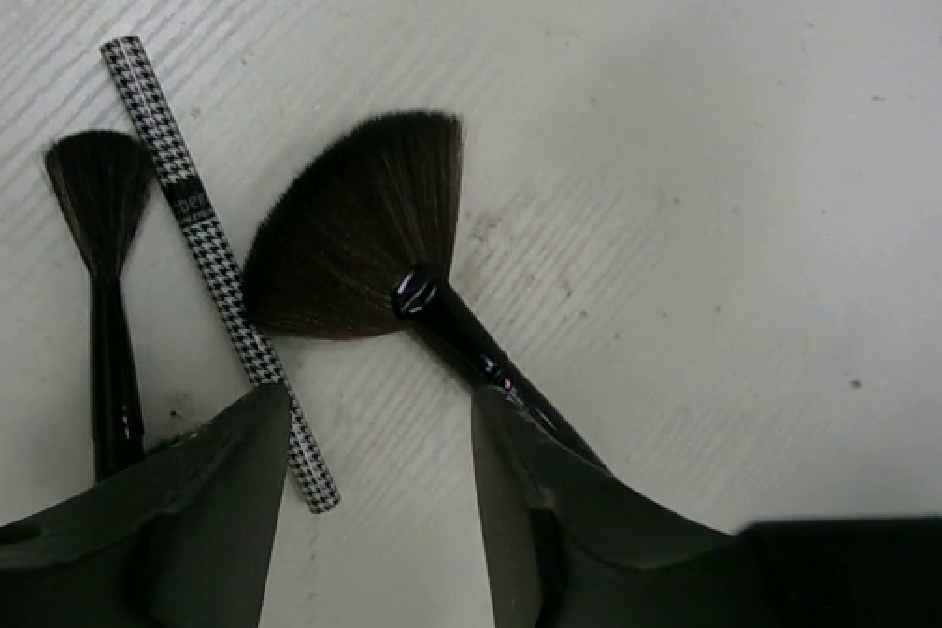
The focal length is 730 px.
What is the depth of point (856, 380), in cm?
27.3
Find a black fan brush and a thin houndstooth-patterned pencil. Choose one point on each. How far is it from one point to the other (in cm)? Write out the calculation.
Black fan brush: pixel (101, 172), depth ≈ 16.6 cm
Thin houndstooth-patterned pencil: pixel (126, 57), depth ≈ 17.2 cm
Offset in the image plane ≈ 2.9 cm
Depth offset = 17.2 - 16.6 = 0.6 cm
Straight-line distance = sqrt(offset in the image plane^2 + depth offset^2) = sqrt(2.9^2 + 0.6^2) = 3.0 cm
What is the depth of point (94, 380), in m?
0.178
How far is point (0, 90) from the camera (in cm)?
16.7
